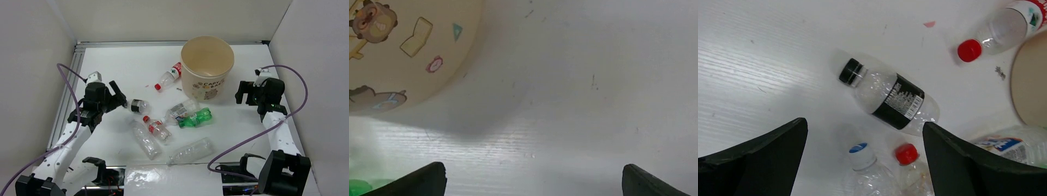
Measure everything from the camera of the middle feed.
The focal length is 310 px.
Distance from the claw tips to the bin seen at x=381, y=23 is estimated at 11.0 centimetres.
